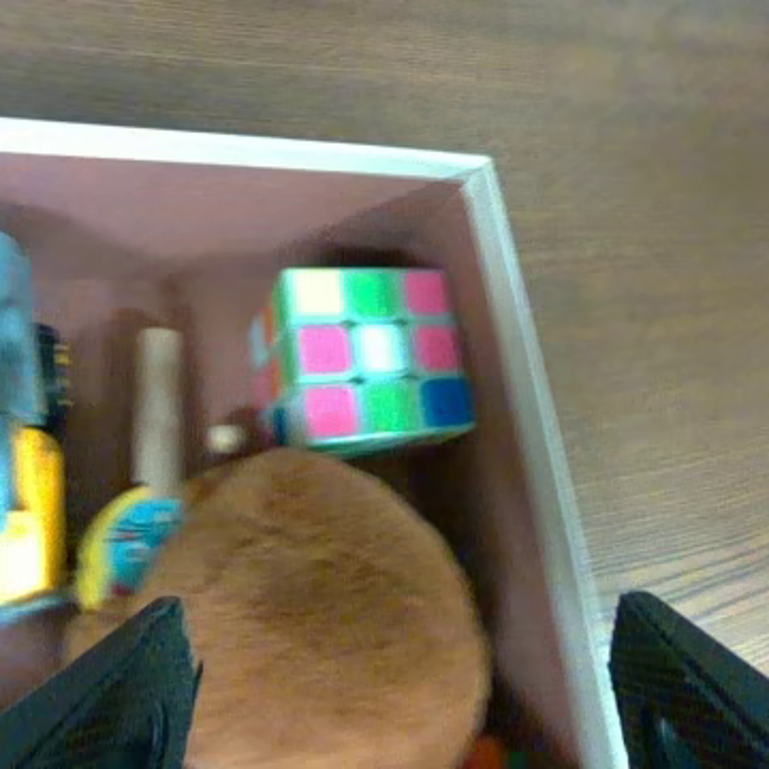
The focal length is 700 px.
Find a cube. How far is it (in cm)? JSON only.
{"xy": [357, 359], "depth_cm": 21.6}
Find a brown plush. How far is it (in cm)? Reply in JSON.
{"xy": [315, 577], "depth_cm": 16.4}
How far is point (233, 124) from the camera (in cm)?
28.8
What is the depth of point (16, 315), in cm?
17.9
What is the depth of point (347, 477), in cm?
18.8
